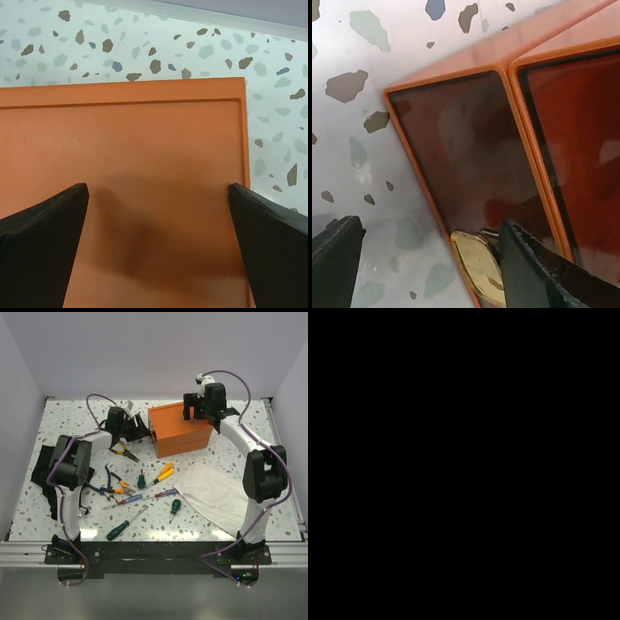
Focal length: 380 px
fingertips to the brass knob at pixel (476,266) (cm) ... 3.9
